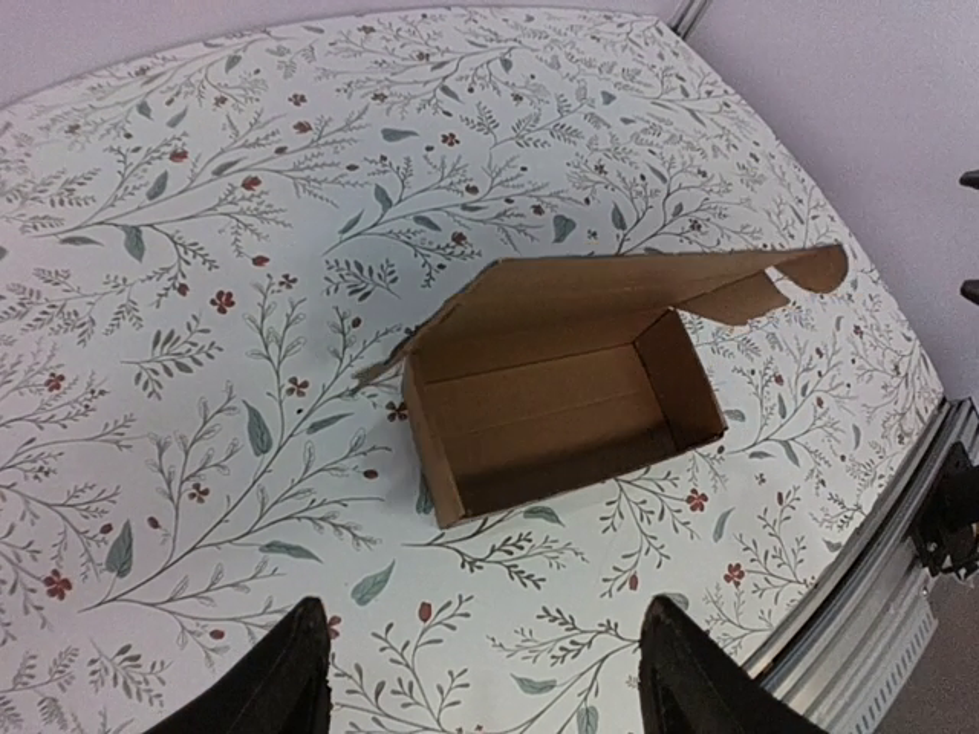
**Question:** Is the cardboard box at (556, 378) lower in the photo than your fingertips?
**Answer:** no

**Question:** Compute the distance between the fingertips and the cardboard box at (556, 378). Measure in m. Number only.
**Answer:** 0.255

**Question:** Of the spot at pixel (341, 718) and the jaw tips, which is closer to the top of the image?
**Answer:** the jaw tips

